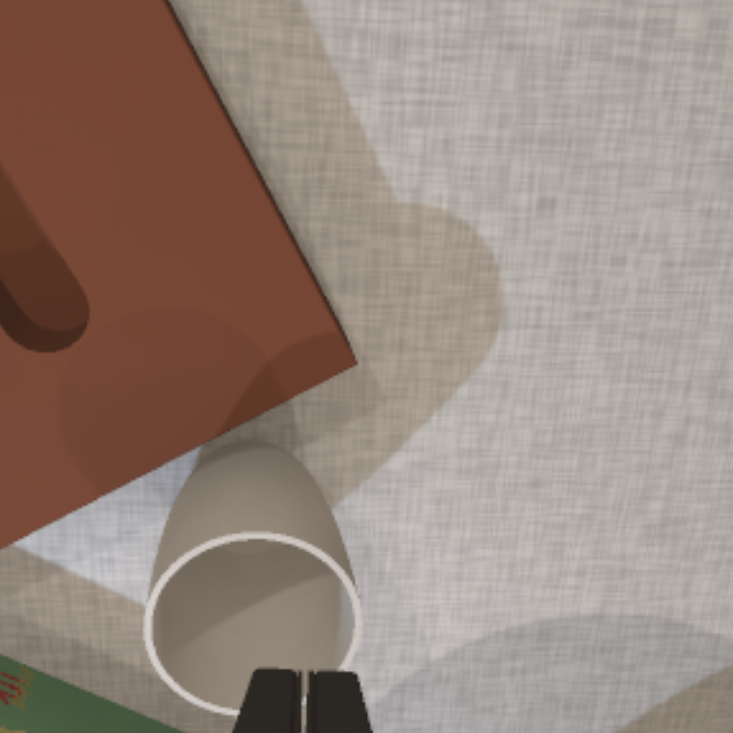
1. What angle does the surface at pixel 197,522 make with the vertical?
1 deg
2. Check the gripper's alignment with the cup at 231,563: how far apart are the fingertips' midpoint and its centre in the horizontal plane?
31 mm
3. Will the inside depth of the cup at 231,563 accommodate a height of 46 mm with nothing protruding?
yes
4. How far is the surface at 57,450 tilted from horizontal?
0 deg
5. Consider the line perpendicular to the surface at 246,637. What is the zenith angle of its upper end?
87 deg
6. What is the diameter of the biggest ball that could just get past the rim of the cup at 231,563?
52 mm
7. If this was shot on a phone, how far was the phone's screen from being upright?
70 deg
